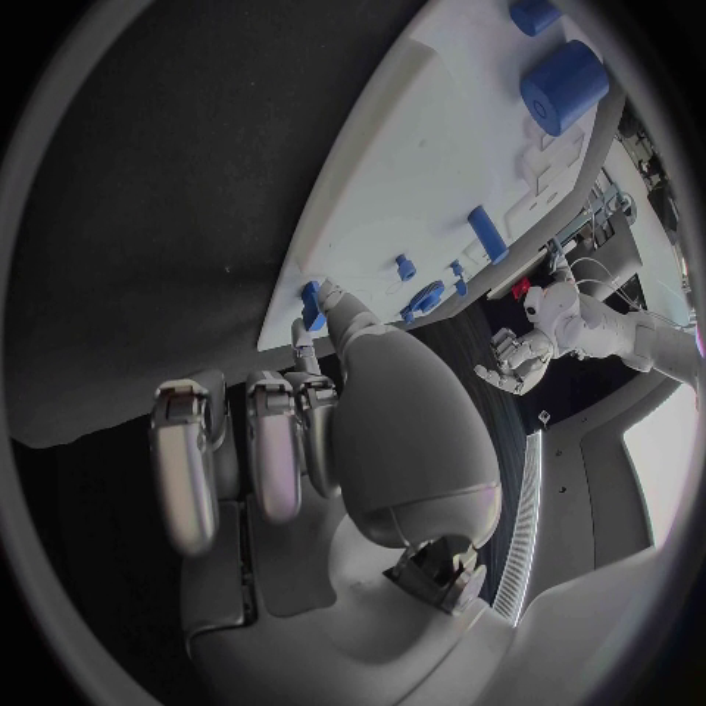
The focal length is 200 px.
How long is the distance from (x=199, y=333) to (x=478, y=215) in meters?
0.232

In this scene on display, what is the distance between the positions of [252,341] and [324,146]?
157mm

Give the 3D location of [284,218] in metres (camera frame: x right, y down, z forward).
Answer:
(-0.035, -0.059, 0.095)

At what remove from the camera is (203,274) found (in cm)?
9.2

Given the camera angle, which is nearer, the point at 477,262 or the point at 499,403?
the point at 477,262

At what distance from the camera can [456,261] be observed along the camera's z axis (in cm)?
23.2

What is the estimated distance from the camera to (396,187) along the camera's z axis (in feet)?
0.270

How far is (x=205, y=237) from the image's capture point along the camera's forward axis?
0.251 ft

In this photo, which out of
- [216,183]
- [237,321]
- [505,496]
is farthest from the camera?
[505,496]

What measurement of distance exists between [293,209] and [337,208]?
29 mm

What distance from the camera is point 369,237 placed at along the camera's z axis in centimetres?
10.8

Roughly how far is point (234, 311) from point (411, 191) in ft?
0.443

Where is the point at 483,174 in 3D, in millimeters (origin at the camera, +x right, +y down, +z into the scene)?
(91, -96, 93)

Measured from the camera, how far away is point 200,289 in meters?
0.099

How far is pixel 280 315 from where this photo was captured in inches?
6.40

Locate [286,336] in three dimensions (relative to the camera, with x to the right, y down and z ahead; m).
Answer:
(-0.065, -0.014, 0.202)

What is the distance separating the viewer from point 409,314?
31.1 cm

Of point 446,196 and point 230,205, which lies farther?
point 446,196

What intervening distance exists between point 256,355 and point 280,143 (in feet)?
0.609

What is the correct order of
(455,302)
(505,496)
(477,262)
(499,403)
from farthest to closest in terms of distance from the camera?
(499,403)
(505,496)
(455,302)
(477,262)

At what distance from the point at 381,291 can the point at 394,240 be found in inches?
3.86

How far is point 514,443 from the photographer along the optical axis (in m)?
1.638

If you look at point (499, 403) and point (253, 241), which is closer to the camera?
point (253, 241)
